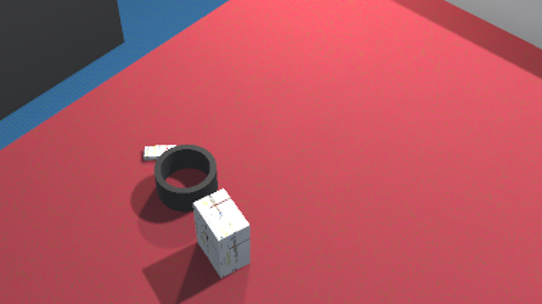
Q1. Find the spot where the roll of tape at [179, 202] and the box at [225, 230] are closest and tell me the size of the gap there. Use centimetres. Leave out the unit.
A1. 5

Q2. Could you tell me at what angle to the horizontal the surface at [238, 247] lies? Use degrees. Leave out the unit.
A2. 90

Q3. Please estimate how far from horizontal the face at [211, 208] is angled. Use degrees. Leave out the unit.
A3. 0

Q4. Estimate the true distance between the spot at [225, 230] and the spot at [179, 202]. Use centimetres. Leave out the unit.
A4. 14

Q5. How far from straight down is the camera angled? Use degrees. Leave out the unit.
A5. 40

